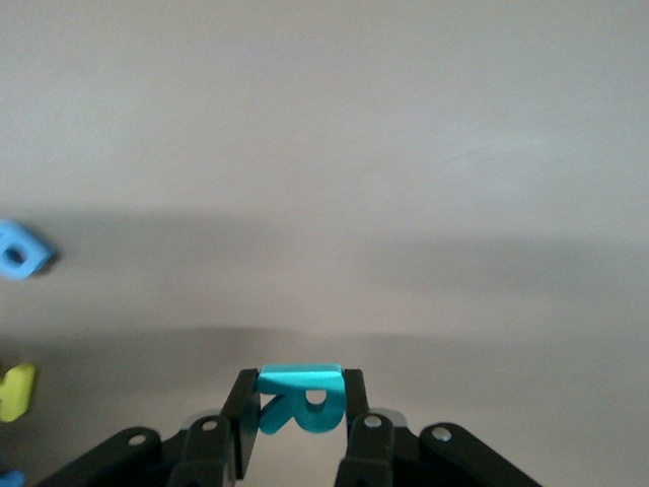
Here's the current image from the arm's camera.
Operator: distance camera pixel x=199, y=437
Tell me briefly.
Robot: Somewhere near 10.9 cm.
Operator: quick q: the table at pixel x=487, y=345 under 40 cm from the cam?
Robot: Yes.
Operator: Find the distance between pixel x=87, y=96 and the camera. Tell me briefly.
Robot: The depth is 20.9 cm.
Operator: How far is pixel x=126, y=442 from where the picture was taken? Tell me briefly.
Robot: It's about 10.5 cm away.
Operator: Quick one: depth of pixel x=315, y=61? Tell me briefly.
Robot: Maybe 21.6 cm.
